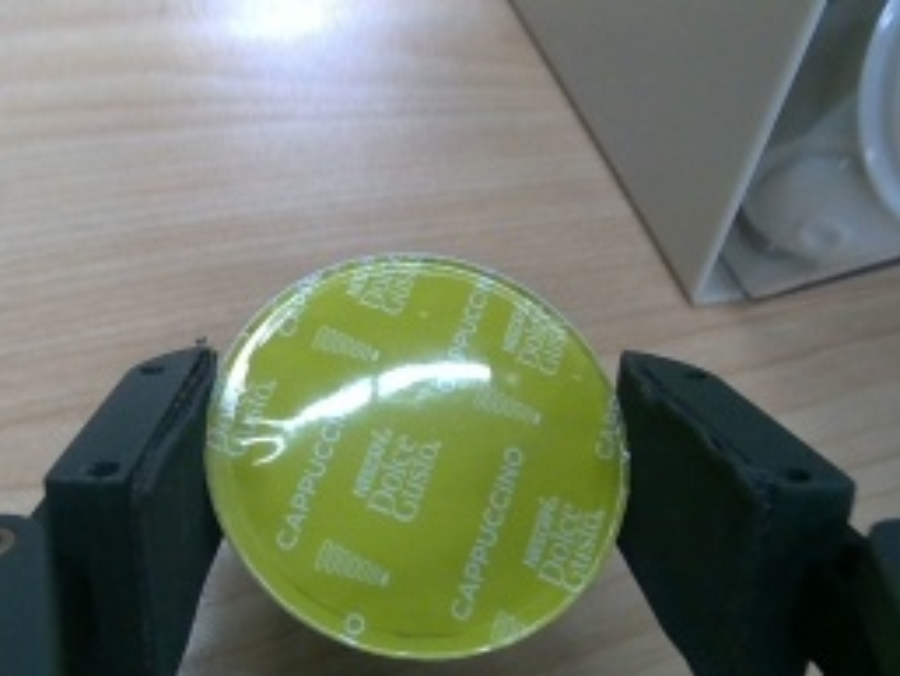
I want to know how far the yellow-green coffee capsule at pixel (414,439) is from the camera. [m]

0.087

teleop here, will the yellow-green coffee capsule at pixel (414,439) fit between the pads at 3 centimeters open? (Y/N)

N

